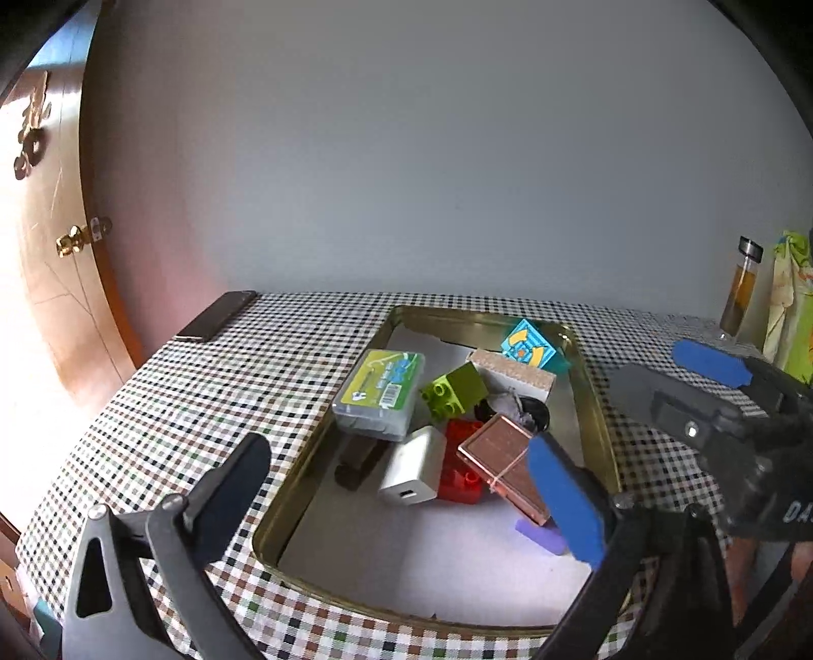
From the camera's view, which side of the black phone @ [210, 322] faces away from the green toy block @ [456, 393], right or left, so a sideways reach there won't hit the green toy block @ [456, 393]?
left
When shrinking the frame from the left edge only, which survives the crop longest, the black phone @ [210, 322] or the green toy block @ [456, 393]?
the green toy block
